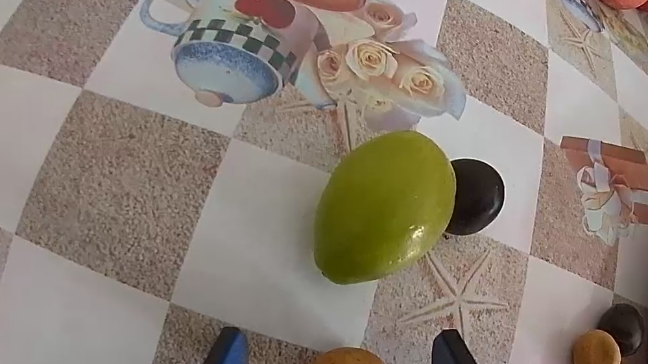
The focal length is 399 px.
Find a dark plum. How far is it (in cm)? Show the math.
Pixel: (476, 197)
Edge pixels: (473, 234), (479, 160)
Apparent span = √((479 − 473)² + (234 − 160)²) = 74 px
Physical span ≈ 2.6 cm
Depth = focal length × physical span / apparent span = 399 × 2.6 / 74 = 14.0 cm
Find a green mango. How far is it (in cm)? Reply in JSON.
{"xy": [385, 216], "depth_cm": 11.1}
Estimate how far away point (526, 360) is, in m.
0.151
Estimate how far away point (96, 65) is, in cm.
12.8
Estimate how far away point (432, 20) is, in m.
0.170
